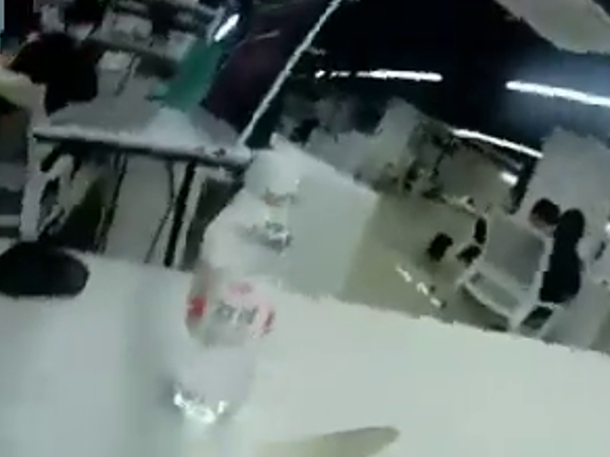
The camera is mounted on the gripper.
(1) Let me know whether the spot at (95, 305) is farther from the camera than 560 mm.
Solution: No.
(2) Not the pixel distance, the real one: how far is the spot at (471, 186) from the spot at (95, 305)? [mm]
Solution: Just about 5078 mm.
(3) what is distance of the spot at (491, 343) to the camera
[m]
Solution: Depth: 0.649 m.
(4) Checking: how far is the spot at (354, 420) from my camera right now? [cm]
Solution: 34.1 cm or so.
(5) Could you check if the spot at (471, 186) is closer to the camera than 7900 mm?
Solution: Yes.
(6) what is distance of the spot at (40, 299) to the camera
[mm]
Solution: The camera is 361 mm from the spot at (40, 299).
